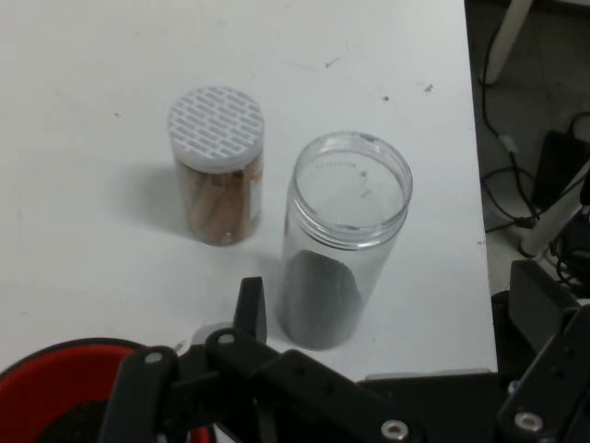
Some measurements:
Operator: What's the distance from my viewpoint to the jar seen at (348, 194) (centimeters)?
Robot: About 28.4cm from the camera.
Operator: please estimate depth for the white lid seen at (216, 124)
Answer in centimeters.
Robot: The depth is 36.8cm.
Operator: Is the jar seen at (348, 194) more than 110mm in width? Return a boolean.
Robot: False
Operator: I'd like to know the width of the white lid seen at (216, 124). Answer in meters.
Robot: I'd say 0.061m.
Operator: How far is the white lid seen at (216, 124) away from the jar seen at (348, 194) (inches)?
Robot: Estimated: 4.9in.
